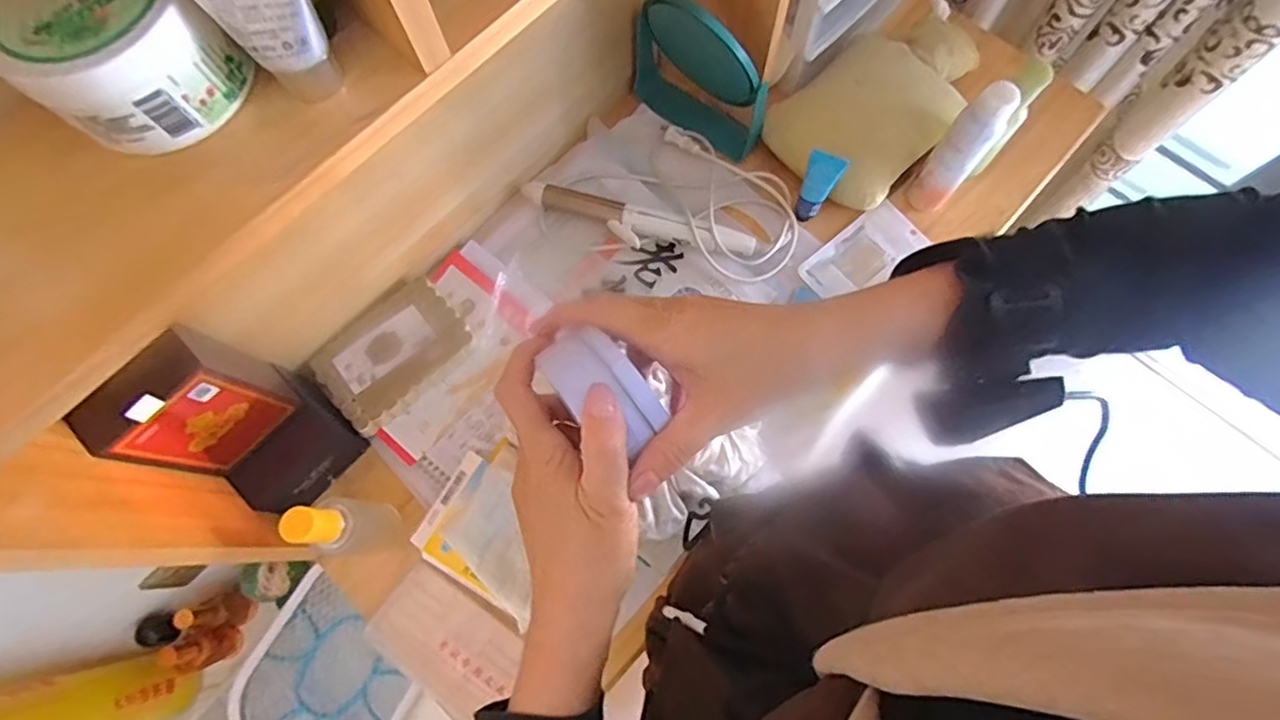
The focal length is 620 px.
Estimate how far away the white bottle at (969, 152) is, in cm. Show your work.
Edges: (1015, 84), (910, 205)
Actual size across the view ≈ 16.4 cm
Size in the image = √((1015 - 910)² + (205 - 84)²) = 160 px
Depth = focal length · actual size / size in the image = 620 · 16.4 / 160 = 63.5 cm
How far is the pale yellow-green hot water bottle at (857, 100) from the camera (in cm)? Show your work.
Edges: (945, 19), (797, 175)
Actual size across the view ≈ 24.6 cm
Size in the image = √((945 - 797)² + (175 - 19)²) = 215 px
Depth = focal length · actual size / size in the image = 620 · 24.6 / 215 = 70.9 cm
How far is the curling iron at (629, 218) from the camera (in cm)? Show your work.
Edges: (522, 192), (756, 248)
Actual size across the view ≈ 27.2 cm
Size in the image = √((756 - 522)² + (248 - 192)²) = 241 px
Depth = focal length · actual size / size in the image = 620 · 27.2 / 241 = 70.0 cm
